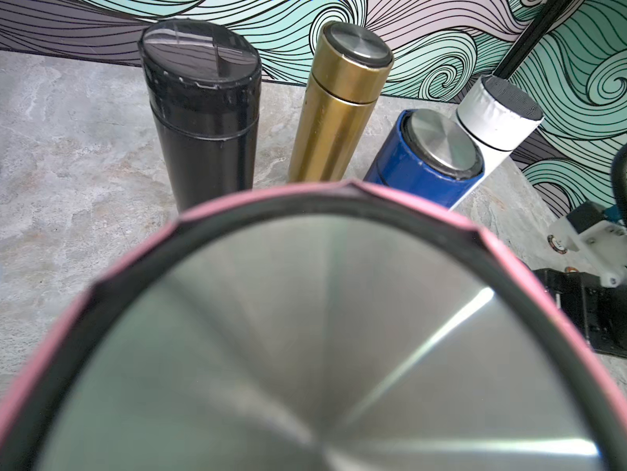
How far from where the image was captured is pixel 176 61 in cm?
13.5

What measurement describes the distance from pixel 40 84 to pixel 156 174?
224 mm

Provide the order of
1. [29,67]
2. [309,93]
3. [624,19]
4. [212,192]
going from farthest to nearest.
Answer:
1. [624,19]
2. [29,67]
3. [309,93]
4. [212,192]

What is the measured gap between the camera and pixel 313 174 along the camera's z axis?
0.288 metres

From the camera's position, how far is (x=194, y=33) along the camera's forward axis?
0.493 ft

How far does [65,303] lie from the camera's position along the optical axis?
262 mm

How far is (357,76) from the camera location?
0.203 meters

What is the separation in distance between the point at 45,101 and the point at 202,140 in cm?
40.5

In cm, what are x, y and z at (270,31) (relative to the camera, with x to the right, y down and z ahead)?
(-8.1, -36.7, 51.5)

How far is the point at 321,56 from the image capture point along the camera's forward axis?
0.690 ft

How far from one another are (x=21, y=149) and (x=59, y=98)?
10.1cm

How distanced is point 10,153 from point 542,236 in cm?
85.8

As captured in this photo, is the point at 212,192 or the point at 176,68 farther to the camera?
the point at 212,192

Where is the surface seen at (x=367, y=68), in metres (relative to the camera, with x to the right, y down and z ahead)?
(0.041, -0.117, 0.199)

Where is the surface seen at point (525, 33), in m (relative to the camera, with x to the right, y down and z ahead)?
(0.515, -0.456, 0.638)

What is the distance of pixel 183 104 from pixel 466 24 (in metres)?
0.723

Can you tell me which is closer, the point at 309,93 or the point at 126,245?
the point at 309,93

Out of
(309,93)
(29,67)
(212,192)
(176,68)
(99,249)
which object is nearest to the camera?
(176,68)

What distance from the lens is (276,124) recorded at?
48.5 cm

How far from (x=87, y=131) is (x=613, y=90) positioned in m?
0.933

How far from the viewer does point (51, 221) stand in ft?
0.979

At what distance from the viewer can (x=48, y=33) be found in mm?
431

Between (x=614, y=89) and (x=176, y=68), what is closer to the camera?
(x=176, y=68)
